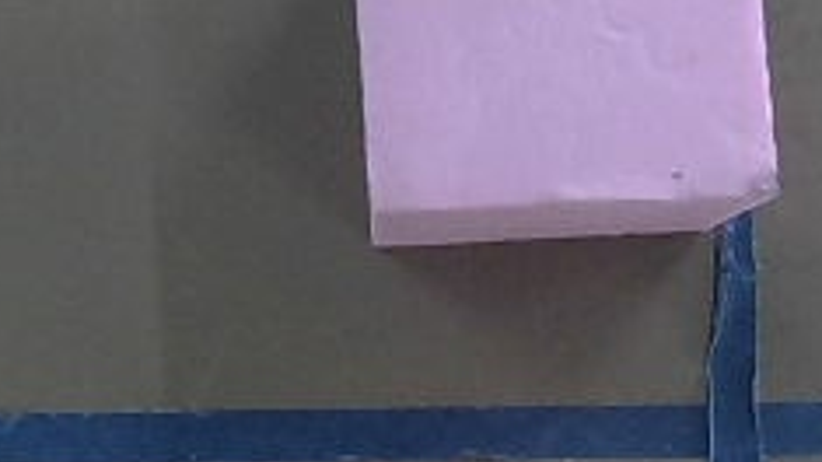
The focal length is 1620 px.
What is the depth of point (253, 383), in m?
0.30
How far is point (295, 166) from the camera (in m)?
0.30
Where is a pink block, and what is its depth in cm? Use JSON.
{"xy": [561, 15], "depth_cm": 24.8}
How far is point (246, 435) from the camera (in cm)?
29.6
